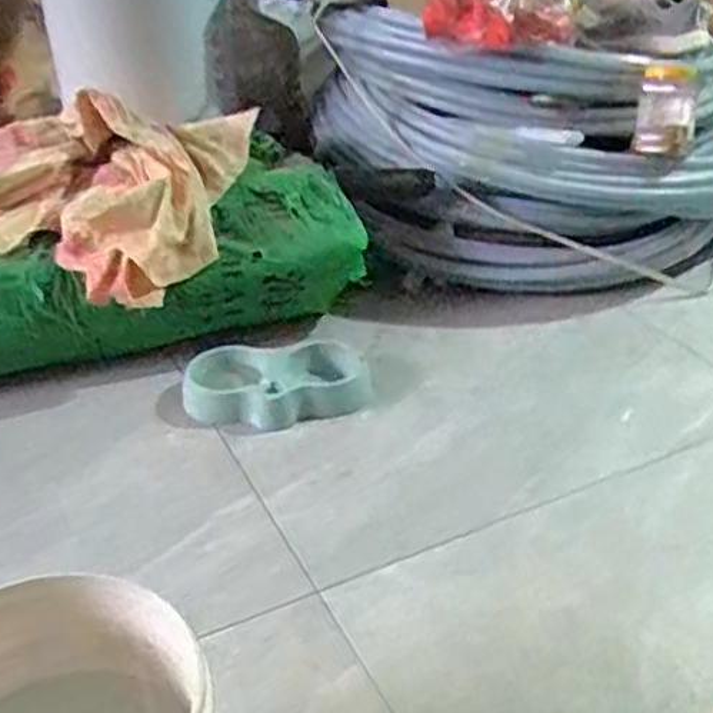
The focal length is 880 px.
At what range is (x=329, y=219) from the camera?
163.8 cm

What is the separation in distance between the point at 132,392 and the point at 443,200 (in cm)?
75.1

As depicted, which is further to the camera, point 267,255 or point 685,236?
point 685,236

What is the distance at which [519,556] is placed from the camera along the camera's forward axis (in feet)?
3.76

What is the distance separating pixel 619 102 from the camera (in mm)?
1784

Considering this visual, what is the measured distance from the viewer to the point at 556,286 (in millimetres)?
1796

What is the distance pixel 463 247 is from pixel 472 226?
48 millimetres

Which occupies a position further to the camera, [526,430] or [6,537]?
[526,430]

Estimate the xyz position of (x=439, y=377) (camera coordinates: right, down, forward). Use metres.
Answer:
(0.143, 0.037, 1.517)

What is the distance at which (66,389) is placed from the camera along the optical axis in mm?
1441

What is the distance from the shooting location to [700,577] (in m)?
1.11

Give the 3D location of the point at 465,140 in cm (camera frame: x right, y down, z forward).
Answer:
(21.6, -43.0, 176.2)

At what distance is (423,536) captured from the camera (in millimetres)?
1172

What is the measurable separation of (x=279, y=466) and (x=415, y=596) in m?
0.30

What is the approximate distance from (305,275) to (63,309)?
420 mm

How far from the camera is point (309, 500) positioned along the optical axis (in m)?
1.23

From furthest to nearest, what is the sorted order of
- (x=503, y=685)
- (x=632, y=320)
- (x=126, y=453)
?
1. (x=632, y=320)
2. (x=126, y=453)
3. (x=503, y=685)

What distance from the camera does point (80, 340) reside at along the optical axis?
1.45 m

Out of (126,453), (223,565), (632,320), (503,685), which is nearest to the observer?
(503,685)

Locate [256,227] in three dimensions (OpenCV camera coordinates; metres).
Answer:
(-0.176, -0.226, 1.553)

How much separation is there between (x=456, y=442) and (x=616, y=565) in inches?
12.17

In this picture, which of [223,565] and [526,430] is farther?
[526,430]

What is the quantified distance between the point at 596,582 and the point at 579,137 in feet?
3.26
